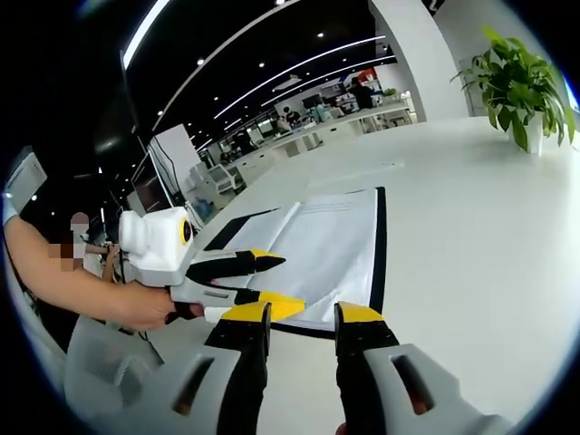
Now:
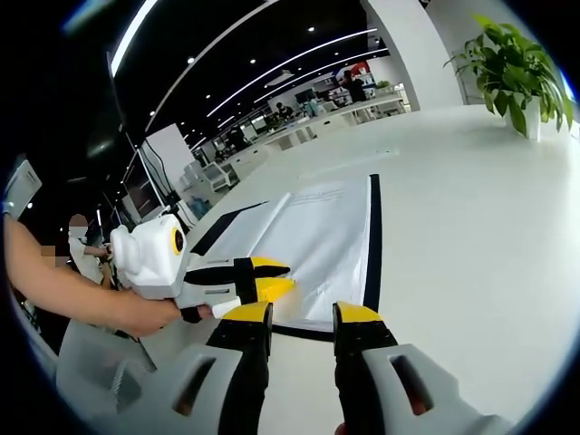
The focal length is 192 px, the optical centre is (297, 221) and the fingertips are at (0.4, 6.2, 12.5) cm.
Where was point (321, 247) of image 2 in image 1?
[329, 255]
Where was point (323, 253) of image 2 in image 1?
[332, 260]
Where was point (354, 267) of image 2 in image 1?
[363, 275]
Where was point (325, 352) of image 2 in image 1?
[327, 351]
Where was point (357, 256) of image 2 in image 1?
[364, 264]
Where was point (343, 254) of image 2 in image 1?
[351, 261]
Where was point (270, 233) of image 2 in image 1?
[281, 239]
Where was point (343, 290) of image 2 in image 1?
[351, 295]
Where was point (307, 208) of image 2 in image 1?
[317, 217]
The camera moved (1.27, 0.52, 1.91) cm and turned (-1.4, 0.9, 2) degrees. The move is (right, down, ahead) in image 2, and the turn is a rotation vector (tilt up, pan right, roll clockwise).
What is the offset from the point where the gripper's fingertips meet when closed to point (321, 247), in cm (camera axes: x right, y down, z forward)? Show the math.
In image 1: (329, 255)
Lens distortion: small
With the camera's turn undone = (329, 255) rotated by (1.4, -0.9, -2) degrees = (327, 249)
Shift in x = 327 - 321 = 6 px, too small to triangulate
Depth ≈ 24.4 cm
Right of the camera = (x - centre x) × depth / focal length = (321 - 297) × 24.4 / 192 = 3.0 cm
Down from the camera = (y - centre y) × depth / focal length = (247 - 221) × 24.4 / 192 = 3.3 cm
Offset = (right, down, depth) - fingertips = (3.0, 3.3, 24.4) - (0.4, 6.2, 12.5) = (2.6, -2.9, 11.9) cm
Between the fingers? no
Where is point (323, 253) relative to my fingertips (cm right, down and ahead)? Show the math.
In image 1: (332, 260)
Lens distortion: small
With the camera's turn undone = (332, 260) rotated by (1.4, -0.9, -2) degrees = (330, 254)
Shift in x = 330 - 323 = 7 px, too small to triangulate
Depth ≈ 23.3 cm
Right of the camera = (x - centre x) × depth / focal length = (323 - 297) × 23.3 / 192 = 3.2 cm
Down from the camera = (y - centre y) × depth / focal length = (253 - 221) × 23.3 / 192 = 3.9 cm
Offset = (right, down, depth) - fingertips = (3.2, 3.9, 23.3) - (0.4, 6.2, 12.5) = (2.8, -2.3, 10.8) cm
Between the fingers? no
